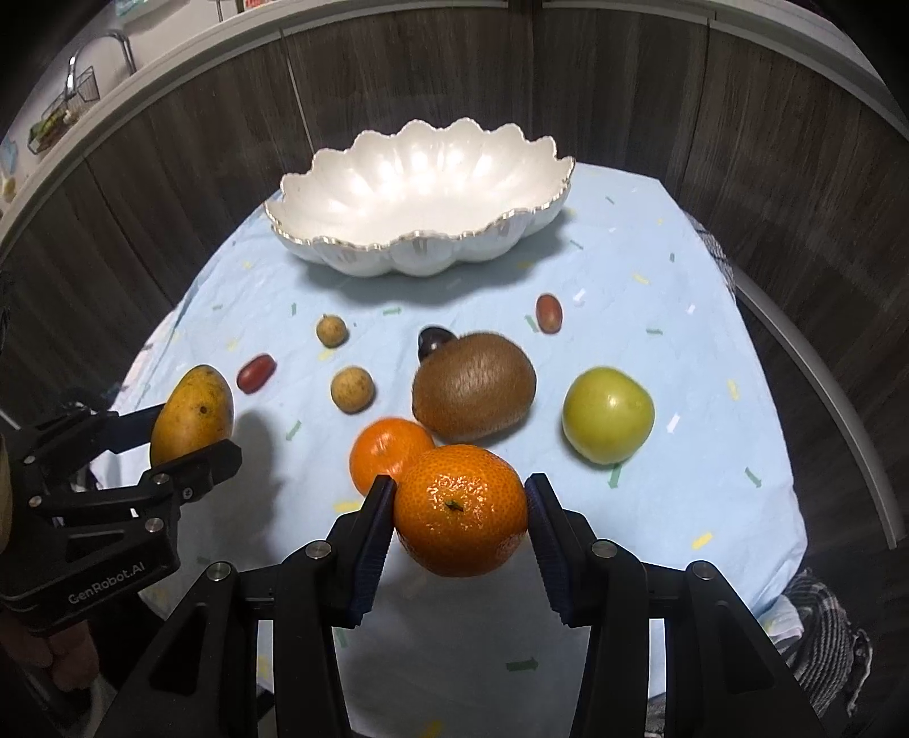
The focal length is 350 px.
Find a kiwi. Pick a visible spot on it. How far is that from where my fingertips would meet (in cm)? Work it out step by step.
Where the fingertips would meet: at (462, 486), depth ≈ 12.9 cm
Kiwi: at (475, 385), depth ≈ 15.8 cm
Ahead = object depth − fingertip depth = 15.8 − 12.9 = 2.9 cm
Right of the fingertips ≈ 0.6 cm
Down from the fingertips ≈ -3.8 cm
Total distance = √(ahead² + right² + down²) = √(2.9² + 0.6² + (-3.8)²) = 4.8 cm
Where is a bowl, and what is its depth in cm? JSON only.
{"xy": [415, 201], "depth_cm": 33.6}
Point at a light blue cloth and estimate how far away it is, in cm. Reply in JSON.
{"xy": [648, 306], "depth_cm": 23.4}
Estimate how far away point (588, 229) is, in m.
0.294
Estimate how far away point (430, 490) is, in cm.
9.9
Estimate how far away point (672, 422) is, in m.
0.181
